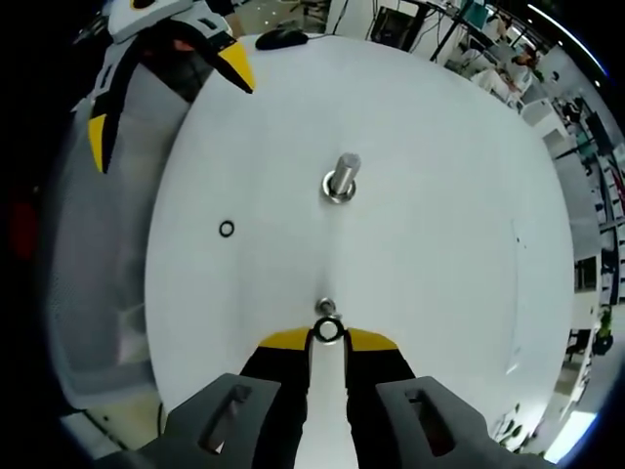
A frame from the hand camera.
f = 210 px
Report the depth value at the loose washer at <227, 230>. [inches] The loose washer at <227, 230> sits about 8.0 in away.
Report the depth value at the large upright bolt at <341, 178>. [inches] The large upright bolt at <341, 178> sits about 7.0 in away.
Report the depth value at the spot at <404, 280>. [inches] The spot at <404, 280> sits about 8.4 in away.
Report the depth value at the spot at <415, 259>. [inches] The spot at <415, 259> sits about 8.6 in away.
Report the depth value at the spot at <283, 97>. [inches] The spot at <283, 97> sits about 9.7 in away.
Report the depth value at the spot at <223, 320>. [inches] The spot at <223, 320> sits about 7.3 in away.
